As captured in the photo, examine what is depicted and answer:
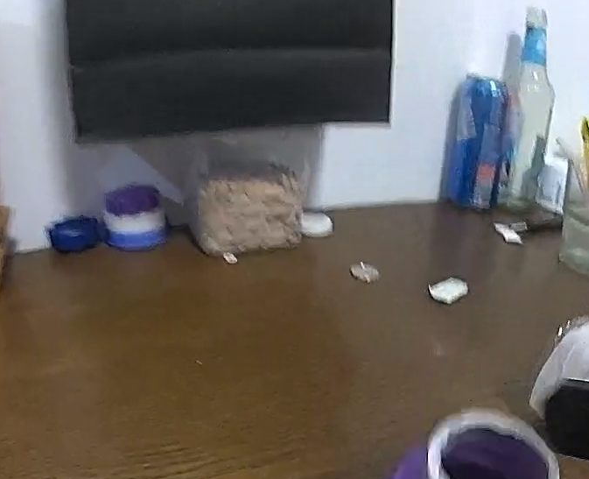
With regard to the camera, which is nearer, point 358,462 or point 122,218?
point 358,462

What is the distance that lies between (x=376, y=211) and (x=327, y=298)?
224 mm

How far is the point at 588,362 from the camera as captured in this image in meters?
0.259

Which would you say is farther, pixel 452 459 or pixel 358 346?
pixel 358 346

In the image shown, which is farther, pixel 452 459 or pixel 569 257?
pixel 569 257

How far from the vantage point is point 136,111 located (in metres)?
0.384

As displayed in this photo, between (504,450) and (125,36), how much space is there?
354 mm

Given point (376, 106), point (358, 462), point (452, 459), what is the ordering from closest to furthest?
point (452, 459)
point (358, 462)
point (376, 106)

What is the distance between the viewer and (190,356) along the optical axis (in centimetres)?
34.1

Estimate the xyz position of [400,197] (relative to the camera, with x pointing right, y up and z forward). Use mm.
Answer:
(131, 55, 662)

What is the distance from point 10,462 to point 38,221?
12.28 inches

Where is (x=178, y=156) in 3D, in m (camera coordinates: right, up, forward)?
(-0.115, 0.086, 0.532)

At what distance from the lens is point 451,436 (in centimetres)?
14.8

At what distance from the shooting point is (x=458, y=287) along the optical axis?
17.65 inches

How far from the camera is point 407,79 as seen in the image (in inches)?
23.56

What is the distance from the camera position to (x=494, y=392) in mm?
322

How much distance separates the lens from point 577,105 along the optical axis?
0.707 metres

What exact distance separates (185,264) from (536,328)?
0.303m

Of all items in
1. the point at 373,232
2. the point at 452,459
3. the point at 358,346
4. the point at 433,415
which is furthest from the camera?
the point at 373,232

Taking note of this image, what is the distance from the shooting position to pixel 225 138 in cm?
46.0

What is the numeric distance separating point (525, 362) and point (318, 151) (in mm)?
332

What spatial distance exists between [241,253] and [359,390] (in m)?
0.212

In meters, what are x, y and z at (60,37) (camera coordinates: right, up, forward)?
(-0.207, 0.196, 0.441)
